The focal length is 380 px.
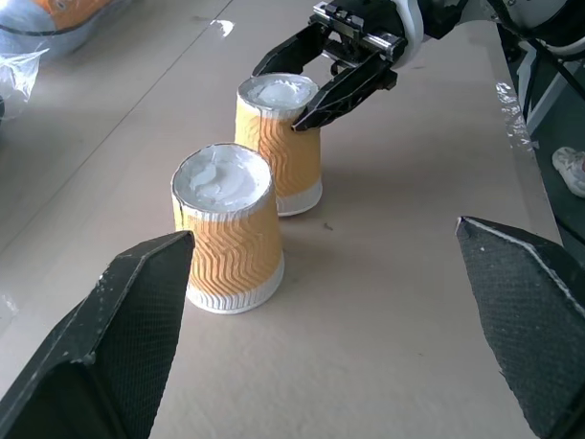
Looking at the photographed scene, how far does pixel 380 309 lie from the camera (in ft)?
0.778

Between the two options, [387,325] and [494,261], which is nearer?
[494,261]

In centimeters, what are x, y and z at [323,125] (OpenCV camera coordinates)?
(1.9, -5.9, 23.5)

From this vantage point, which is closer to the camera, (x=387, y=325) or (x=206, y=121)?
(x=387, y=325)

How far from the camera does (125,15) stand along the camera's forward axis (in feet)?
1.569

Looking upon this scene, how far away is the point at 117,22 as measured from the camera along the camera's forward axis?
466 millimetres

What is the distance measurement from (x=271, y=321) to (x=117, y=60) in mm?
348

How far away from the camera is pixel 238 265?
0.202 m

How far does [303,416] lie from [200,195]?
0.125 meters

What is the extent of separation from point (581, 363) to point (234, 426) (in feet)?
0.557

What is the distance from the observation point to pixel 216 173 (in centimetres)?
19.3

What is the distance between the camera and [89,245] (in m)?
0.255

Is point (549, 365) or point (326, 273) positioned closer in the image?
point (549, 365)

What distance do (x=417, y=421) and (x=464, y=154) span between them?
0.238m

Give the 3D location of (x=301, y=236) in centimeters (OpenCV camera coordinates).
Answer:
(0.6, 1.2, 27.2)

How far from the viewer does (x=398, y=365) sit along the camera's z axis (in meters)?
0.214

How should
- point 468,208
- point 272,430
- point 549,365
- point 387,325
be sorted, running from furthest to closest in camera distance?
1. point 468,208
2. point 387,325
3. point 272,430
4. point 549,365

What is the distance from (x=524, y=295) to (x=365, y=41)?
0.686 ft

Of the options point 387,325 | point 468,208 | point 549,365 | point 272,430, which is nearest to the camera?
point 549,365

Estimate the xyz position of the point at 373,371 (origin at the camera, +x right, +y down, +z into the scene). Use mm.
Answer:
(46, 85, 211)

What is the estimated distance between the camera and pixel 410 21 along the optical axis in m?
0.236

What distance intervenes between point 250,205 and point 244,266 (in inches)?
1.61

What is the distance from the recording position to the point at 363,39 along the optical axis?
0.786ft
